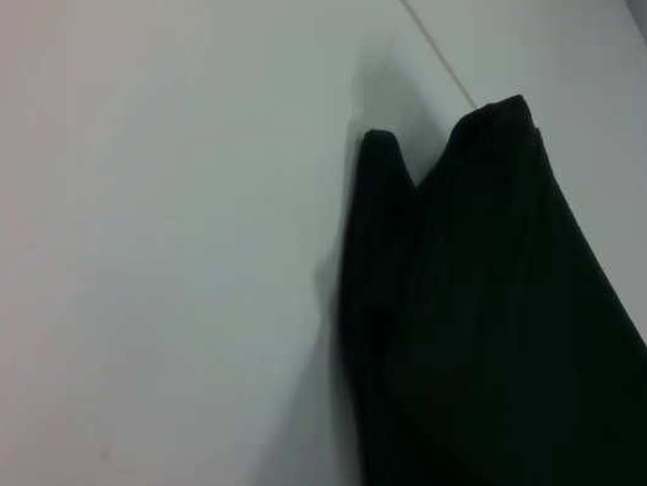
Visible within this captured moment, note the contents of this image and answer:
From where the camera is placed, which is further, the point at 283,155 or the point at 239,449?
the point at 283,155

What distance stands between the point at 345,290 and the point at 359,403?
0.112 feet

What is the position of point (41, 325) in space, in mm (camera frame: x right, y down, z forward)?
(-52, 15, 140)

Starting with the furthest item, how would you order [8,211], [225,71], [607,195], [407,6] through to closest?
[607,195], [407,6], [225,71], [8,211]

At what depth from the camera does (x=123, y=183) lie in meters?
0.169

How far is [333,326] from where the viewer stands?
0.217 metres

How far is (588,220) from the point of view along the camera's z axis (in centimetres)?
47.2

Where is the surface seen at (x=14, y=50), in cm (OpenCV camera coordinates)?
(-6.3, -3.9, 15.6)

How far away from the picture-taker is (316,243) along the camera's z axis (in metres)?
0.224

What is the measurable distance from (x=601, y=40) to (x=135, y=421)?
646mm

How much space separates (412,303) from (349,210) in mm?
36

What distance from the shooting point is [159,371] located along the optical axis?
0.160m

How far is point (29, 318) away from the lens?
13.9 cm

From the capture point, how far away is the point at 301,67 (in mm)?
249

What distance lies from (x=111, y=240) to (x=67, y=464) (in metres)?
0.048

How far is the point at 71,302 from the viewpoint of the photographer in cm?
14.7

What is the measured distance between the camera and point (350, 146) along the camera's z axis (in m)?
0.260

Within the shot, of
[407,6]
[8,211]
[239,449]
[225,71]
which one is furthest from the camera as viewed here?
[407,6]

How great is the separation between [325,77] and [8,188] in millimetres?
140

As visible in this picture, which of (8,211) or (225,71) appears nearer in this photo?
(8,211)

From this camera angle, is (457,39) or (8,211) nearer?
(8,211)

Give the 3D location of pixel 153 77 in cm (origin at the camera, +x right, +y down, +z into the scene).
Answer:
(-4.2, -4.1, 18.9)

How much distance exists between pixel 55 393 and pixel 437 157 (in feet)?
0.710
